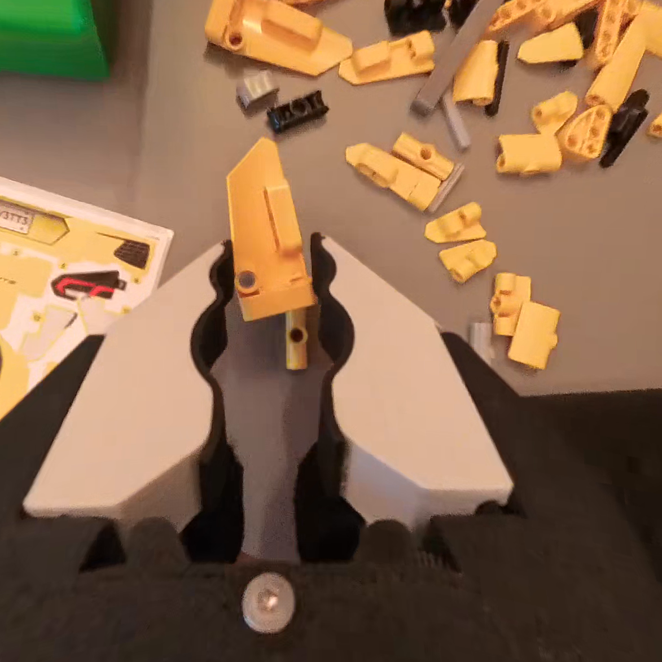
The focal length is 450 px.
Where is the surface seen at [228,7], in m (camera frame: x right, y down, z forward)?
(-0.038, -0.118, 0.150)

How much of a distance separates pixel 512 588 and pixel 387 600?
0.055 ft

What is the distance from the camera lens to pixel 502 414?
83 millimetres

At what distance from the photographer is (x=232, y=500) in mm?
169

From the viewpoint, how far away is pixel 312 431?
0.176 meters

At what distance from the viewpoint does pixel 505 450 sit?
7.7 centimetres

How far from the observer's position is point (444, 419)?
0.081 metres

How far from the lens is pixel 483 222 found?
19.0 centimetres

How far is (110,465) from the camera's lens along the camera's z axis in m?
0.067

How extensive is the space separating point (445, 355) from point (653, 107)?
7.55 inches

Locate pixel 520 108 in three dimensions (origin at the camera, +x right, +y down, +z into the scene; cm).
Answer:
(7.8, -9.5, 19.2)

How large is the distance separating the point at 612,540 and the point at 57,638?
2.66 inches

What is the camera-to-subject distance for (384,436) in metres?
0.077

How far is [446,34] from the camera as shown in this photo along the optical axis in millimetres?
183

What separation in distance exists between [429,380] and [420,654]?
0.147ft

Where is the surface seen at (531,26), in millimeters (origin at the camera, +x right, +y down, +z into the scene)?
(83, -130, 191)
